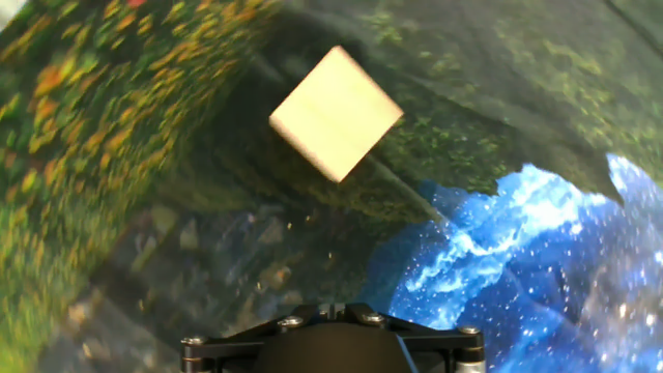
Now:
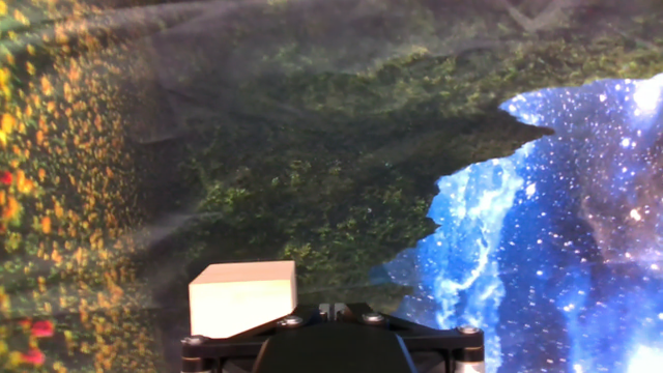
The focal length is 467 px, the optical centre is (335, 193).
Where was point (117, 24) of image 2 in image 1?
out of view
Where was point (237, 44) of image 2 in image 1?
out of view
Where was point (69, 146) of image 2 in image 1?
out of view
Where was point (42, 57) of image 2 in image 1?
out of view
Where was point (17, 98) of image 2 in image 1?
out of view
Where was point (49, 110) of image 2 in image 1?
out of view
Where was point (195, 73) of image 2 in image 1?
out of view
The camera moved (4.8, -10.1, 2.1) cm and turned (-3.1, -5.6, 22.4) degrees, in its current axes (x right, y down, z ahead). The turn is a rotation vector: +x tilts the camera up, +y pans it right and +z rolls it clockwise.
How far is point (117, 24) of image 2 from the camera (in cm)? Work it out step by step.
Same point in image 1: out of view, so can't triangulate
Estimated depth ≈ 32.4 cm
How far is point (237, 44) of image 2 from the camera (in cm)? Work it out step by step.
Same point in image 1: out of view, so can't triangulate
Estimated depth ≈ 32.9 cm
